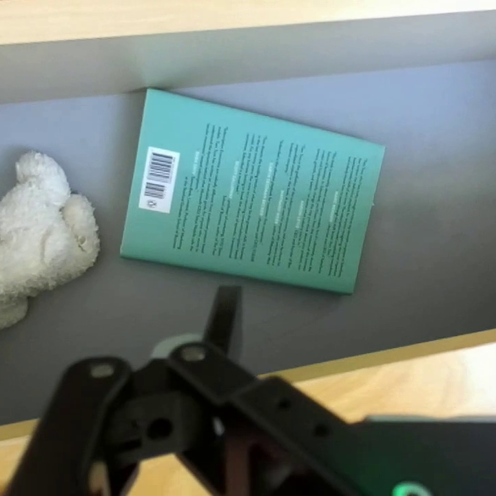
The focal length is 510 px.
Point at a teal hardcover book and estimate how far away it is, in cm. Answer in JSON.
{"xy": [253, 188], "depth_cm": 49.2}
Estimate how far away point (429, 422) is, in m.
0.10
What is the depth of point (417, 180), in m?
0.55
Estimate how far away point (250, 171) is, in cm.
48.8
